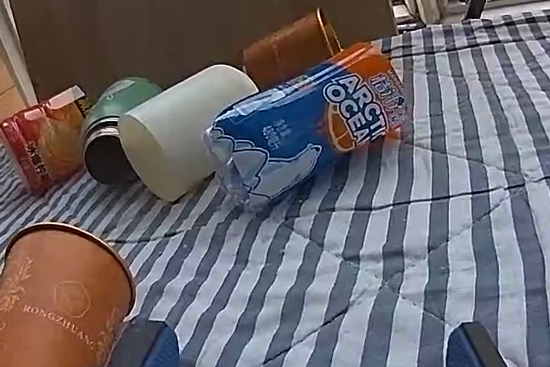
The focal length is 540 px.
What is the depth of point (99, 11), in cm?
66.5
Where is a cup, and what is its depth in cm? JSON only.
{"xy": [161, 132], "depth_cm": 35.1}
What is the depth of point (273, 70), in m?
0.491
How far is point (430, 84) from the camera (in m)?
0.426
